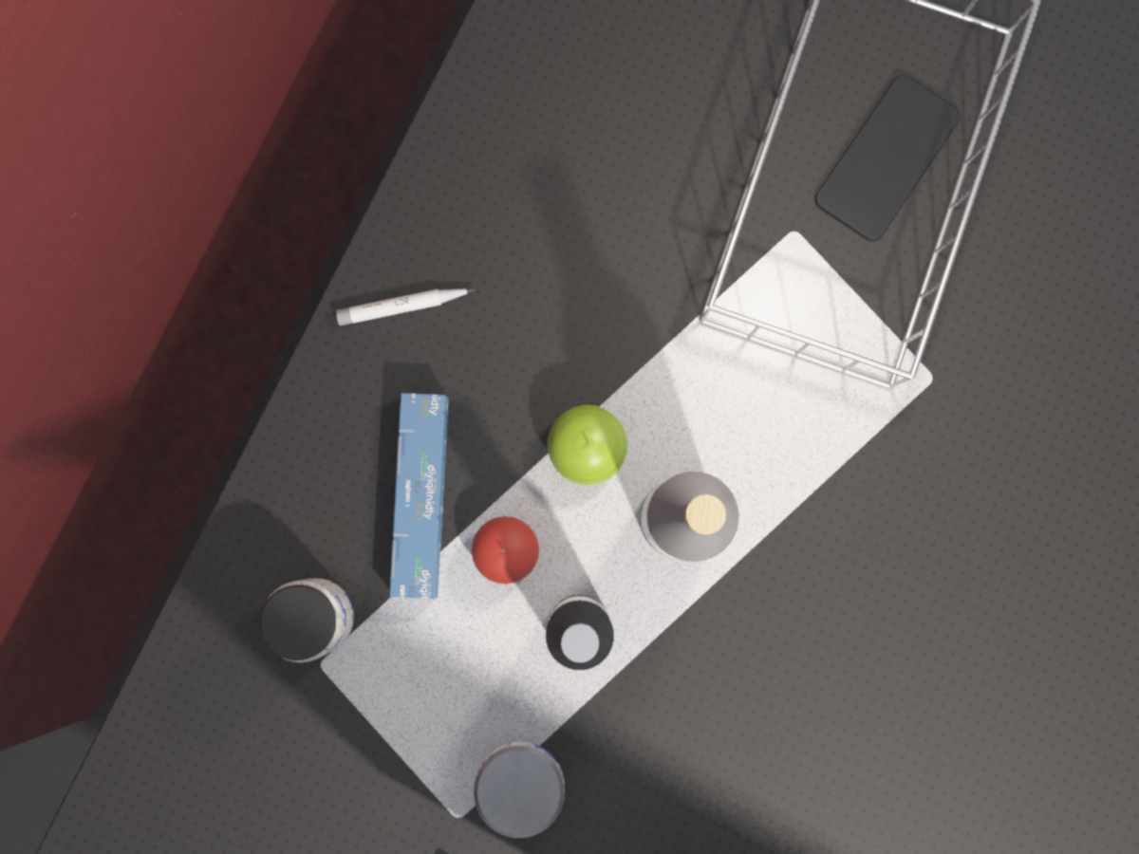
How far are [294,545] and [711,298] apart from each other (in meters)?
0.47

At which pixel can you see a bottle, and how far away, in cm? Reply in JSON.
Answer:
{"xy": [579, 633], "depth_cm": 118.7}

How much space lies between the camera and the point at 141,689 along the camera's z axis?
1415 mm

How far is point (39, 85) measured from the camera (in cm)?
109.2

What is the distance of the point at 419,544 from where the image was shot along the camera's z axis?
4.547 ft

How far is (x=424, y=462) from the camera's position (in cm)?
139.1

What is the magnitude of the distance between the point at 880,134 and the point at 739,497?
382 mm

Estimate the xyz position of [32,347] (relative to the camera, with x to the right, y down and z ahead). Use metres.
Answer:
(-0.475, -0.070, 1.304)

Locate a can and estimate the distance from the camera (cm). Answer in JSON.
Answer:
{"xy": [519, 789], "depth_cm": 137.1}

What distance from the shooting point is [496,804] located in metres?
1.37

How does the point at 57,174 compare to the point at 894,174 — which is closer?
the point at 57,174

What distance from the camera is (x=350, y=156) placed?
2.01 meters

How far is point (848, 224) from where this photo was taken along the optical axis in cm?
143.7

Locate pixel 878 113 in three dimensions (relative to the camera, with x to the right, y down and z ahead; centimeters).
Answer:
(30.3, -30.7, 144.4)

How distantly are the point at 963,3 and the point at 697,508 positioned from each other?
65.7cm

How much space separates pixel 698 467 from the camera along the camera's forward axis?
1.43 metres

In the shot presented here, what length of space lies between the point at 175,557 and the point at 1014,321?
49.23 inches

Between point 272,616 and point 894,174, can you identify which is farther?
point 894,174
